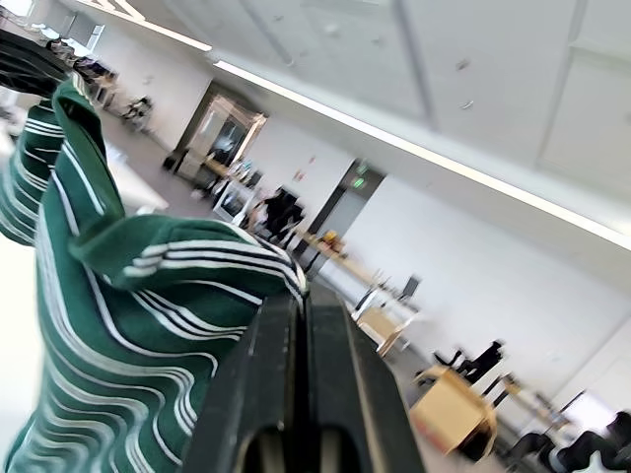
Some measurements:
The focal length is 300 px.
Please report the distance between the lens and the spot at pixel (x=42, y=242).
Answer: 11.2 cm
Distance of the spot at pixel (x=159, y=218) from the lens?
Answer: 10.3 cm
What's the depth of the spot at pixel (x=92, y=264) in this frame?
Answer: 9.6 cm
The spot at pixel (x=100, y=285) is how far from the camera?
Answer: 9.9 cm
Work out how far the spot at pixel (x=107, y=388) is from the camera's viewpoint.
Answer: 10.9 cm
